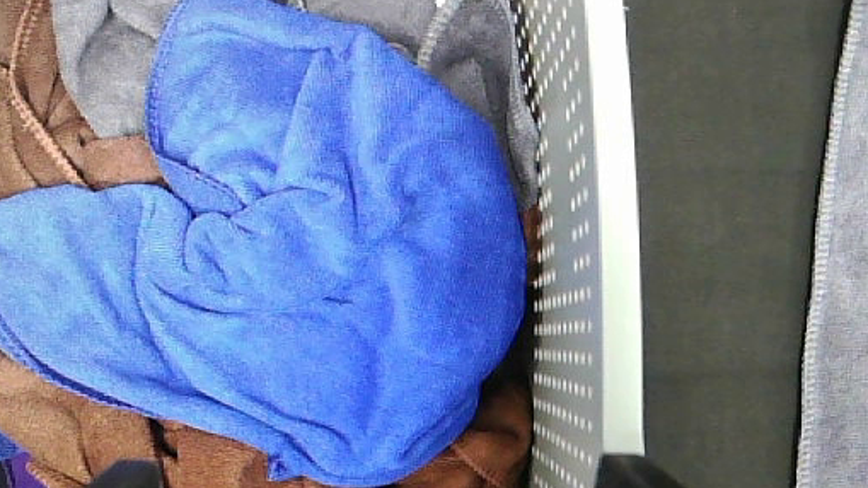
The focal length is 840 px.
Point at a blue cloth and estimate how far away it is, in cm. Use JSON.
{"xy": [314, 304], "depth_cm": 33.8}
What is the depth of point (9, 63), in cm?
34.2
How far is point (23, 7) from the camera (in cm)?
34.5
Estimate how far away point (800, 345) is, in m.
0.39
